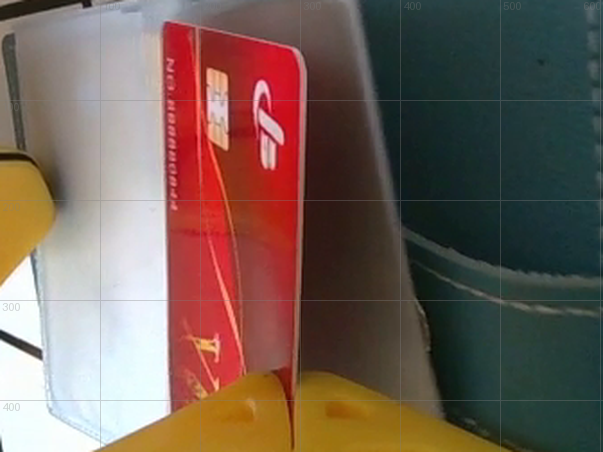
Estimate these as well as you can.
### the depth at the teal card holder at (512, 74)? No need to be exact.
0.08 m

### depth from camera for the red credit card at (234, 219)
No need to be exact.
0.10 m

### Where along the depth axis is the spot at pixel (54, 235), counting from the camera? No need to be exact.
0.18 m

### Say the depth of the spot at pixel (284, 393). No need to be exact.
0.09 m

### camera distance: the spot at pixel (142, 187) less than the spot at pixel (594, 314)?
no

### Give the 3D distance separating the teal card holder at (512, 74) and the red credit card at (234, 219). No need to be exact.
0.04 m

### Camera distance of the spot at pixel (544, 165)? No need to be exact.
0.08 m

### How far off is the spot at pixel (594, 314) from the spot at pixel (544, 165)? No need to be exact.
0.02 m

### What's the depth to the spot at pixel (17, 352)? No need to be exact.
0.23 m

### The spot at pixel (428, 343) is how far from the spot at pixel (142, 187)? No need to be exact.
0.07 m

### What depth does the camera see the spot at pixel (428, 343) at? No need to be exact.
0.09 m

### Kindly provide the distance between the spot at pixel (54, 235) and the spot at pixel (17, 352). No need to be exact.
0.07 m

